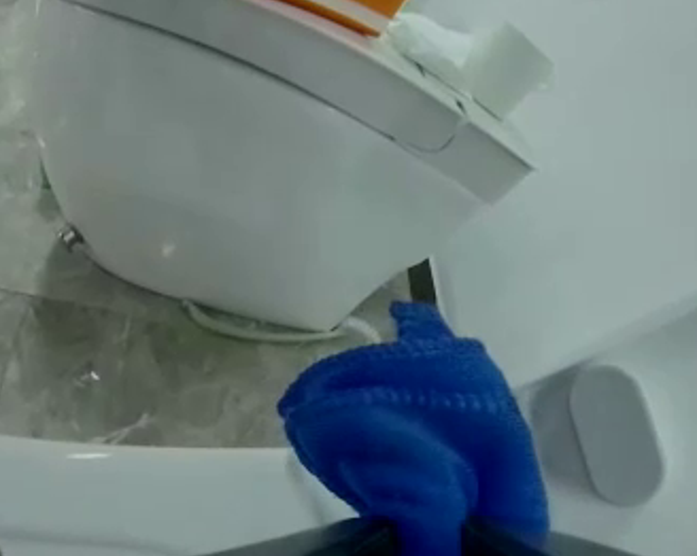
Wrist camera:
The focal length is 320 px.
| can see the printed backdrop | no |
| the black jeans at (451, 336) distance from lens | not in frame |
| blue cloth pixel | (419, 438) |
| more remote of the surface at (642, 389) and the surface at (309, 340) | the surface at (309, 340) |
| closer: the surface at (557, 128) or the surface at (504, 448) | the surface at (504, 448) |
